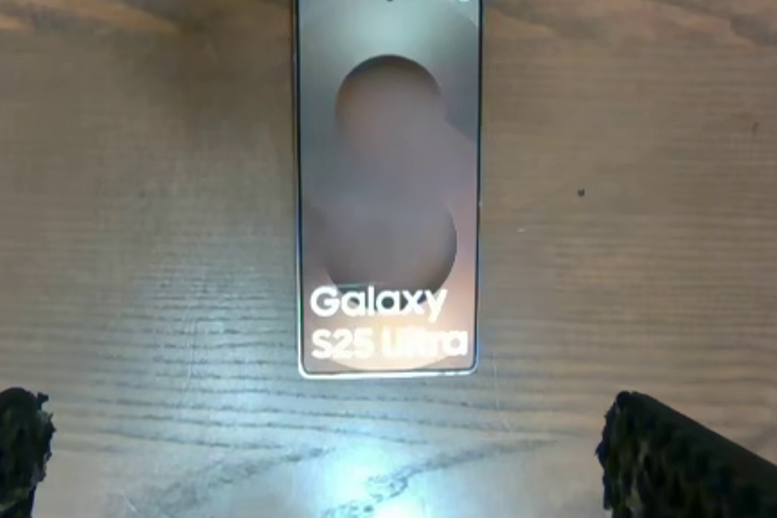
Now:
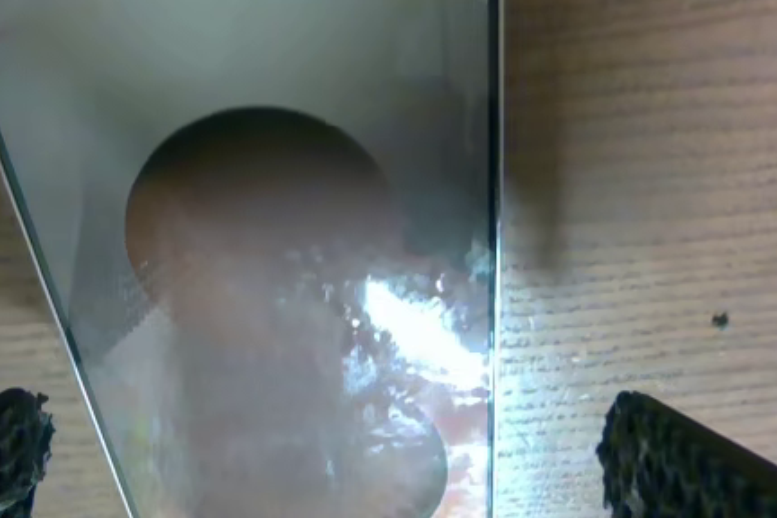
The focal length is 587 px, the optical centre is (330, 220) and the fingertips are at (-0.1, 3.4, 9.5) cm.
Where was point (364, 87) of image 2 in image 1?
[434, 53]
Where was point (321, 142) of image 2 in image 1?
[416, 72]
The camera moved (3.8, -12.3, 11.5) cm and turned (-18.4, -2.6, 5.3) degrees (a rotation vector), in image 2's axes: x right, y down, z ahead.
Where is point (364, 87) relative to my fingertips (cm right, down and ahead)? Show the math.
Match in image 1: (434, 53)
Lens distortion: small
Without the rotation = (434, 53) rotated by (18.4, 2.6, -5.3) degrees = (453, -196)
Parallax in y = -196 - 87 = -283 px
Pixels from centre = -196 - 220 = -416 px
Depth = (focal length * move down - pixels from centre * move ahead) / parallax = (587 * (-12.3) - (-416) * 11.5) / (-283) = (-7220.1 - (-4784)) / (-283) = -2436.1 / (-283) = 8.6 cm
Right of the camera = (x - centre x) * depth / focal length = (364 - 330) * 8.6 / 587 = 0.5 cm
Down from the camera = (y - centre y) * depth / focal length = (87 - 220) * 8.6 / 587 = -1.9 cm
From the fingertips = (right, down, depth) - fingertips = (0.5, -1.9, 8.6) - (-0.1, 3.4, 9.5) = (0.6, -5.3, -0.9) cm
Is that point where the fingertips would close? no
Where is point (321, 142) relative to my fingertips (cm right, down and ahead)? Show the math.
Match in image 1: (416, 72)
Lens distortion: small
Without the rotation = (416, 72) rotated by (18.4, 2.6, -5.3) degrees = (433, -167)
Parallax in y = -167 - 142 = -309 px
Pixels from centre = -167 - 220 = -387 px
Depth = (focal length * move down - pixels from centre * move ahead) / parallax = (587 * (-12.3) - (-387) * 11.5) / (-309) = (-7220.1 - (-4450.5)) / (-309) = -2769.6 / (-309) = 9.0 cm
Right of the camera = (x - centre x) * depth / focal length = (321 - 330) * 9.0 / 587 = -0.1 cm
Down from the camera = (y - centre y) * depth / focal length = (142 - 220) * 9.0 / 587 = -1.2 cm
From the fingertips = (right, down, depth) - fingertips = (-0.1, -1.2, 9.0) - (-0.1, 3.4, 9.5) = (0.0, -4.6, -0.5) cm
Is that point where the fingertips would close? no
